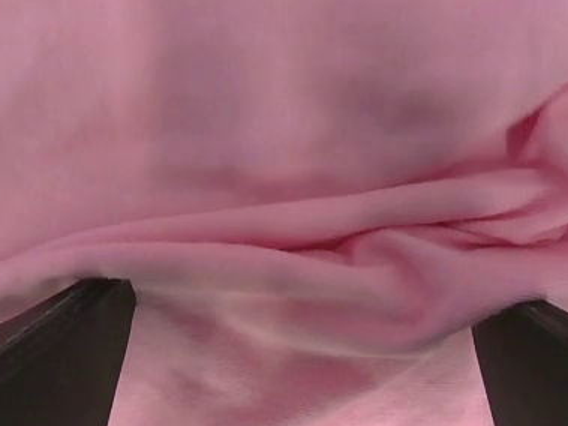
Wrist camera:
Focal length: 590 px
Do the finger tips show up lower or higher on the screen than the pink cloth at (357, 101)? lower
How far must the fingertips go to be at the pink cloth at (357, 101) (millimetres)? ~49 millimetres
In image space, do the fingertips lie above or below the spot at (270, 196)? below
